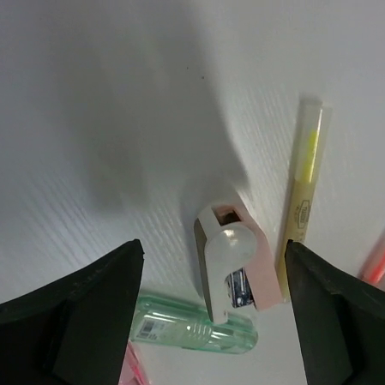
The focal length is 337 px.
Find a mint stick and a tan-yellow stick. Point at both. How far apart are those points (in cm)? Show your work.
Mint stick: at (194, 324), depth ~ 19.2 cm
Tan-yellow stick: at (303, 193), depth ~ 18.4 cm
Difference in the image plane ~ 9.6 cm
Depth difference = 19.2 - 18.4 = 0.8 cm
Total distance = sqrt(difference in the image plane**2 + depth difference**2) = sqrt(9.6**2 + 0.8**2) = 9.6 cm
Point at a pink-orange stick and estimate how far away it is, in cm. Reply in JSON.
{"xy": [381, 253], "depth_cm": 22.5}
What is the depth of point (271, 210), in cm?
18.7
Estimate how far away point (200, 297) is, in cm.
19.9
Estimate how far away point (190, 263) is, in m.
0.187
